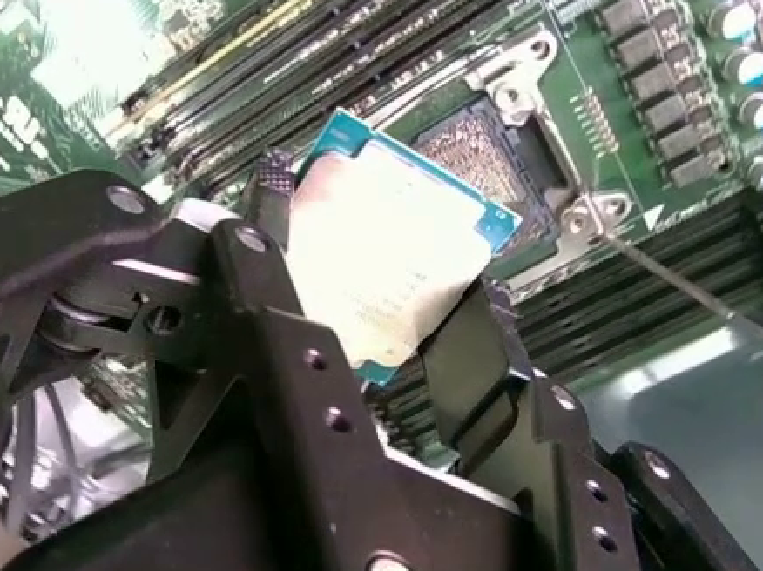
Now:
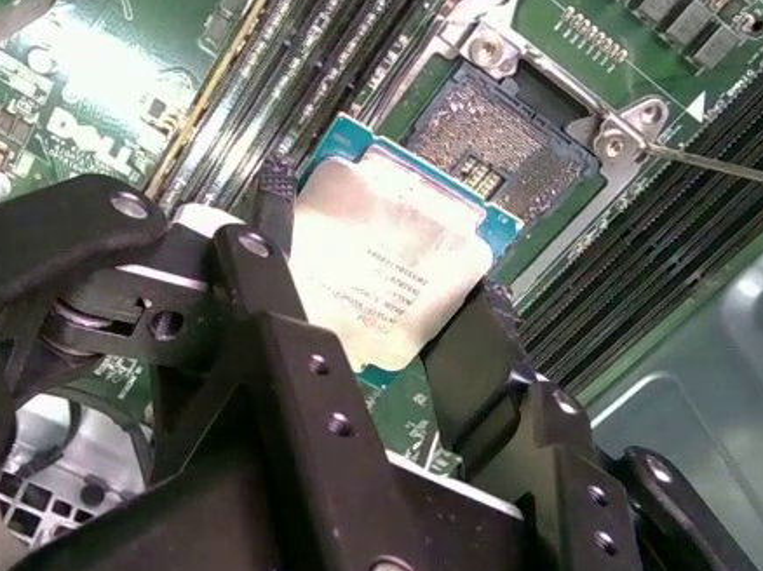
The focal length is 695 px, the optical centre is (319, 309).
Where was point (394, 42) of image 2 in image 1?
[431, 54]
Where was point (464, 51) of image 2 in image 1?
[489, 88]
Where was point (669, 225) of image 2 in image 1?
[592, 308]
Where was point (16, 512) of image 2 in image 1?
out of view
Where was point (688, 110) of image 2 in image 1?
[645, 215]
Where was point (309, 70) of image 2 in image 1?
[344, 46]
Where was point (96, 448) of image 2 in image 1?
out of view
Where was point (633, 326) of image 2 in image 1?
hidden
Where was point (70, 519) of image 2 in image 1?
out of view
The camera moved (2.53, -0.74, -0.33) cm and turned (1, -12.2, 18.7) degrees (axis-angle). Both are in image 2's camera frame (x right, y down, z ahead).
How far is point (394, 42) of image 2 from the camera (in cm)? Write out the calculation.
Match in image 1: (431, 54)
Lens distortion: small
With the camera's turn undone = (431, 54) rotated by (-1, 12.2, -18.7) degrees = (495, 9)
Shift in x = 495 - 394 = 101 px
Pixels from centre = 495 - 319 = 176 px
Depth = (focal length × move right - pixels from centre × move ahead) / shift = (695 × 2.53 - 176 × (-0.33)) / 101 = (1758.35 - (-58.08)) / 101 = 1816.43 / 101 = 18.0 cm
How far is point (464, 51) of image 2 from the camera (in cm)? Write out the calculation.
Match in image 1: (489, 88)
Lens distortion: small
With the camera's turn undone = (489, 88) rotated by (-1, 12.2, -18.7) degrees = (566, 17)
Shift in x = 566 - 464 = 102 px
Pixels from centre = 566 - 319 = 247 px
Depth = (focal length × move right - pixels from centre × move ahead) / shift = (695 × 2.53 - 247 × (-0.33)) / 102 = (1758.35 - (-81.51)) / 102 = 1839.86 / 102 = 18.0 cm
